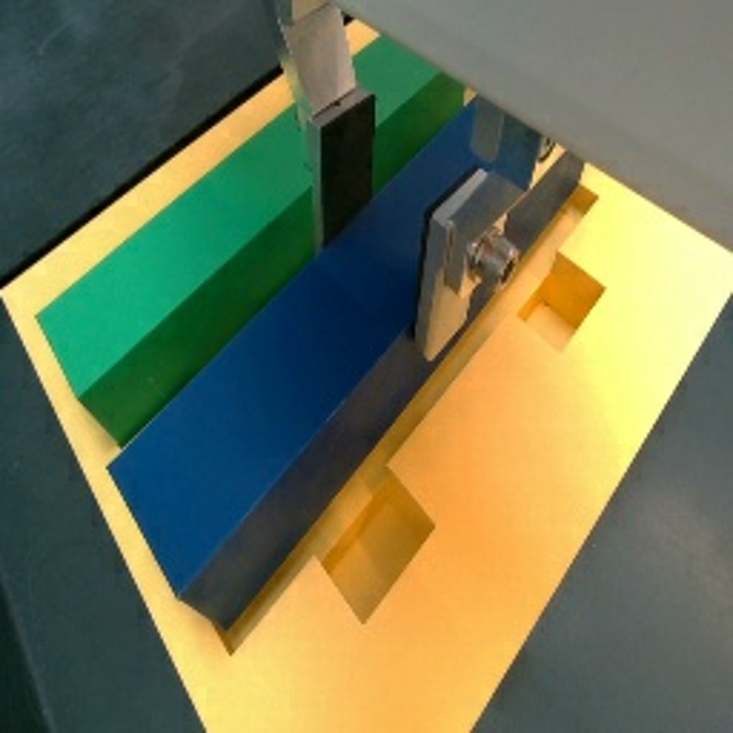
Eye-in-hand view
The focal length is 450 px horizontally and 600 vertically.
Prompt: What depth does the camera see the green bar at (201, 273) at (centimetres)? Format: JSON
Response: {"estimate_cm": 16.1}

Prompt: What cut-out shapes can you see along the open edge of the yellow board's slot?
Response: There are two rectangular notches cut into the board.

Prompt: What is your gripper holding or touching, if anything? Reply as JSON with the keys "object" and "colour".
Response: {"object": "bar", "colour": "blue"}

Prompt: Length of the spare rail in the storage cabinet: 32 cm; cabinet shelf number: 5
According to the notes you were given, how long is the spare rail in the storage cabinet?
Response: 32 cm

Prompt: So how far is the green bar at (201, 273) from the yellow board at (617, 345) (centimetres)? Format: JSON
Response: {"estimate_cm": 15.5}

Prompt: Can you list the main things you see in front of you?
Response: I can see a green bar, a blue bar, a yellow board with cut-outs, a dark surface and metal gripper fingers.

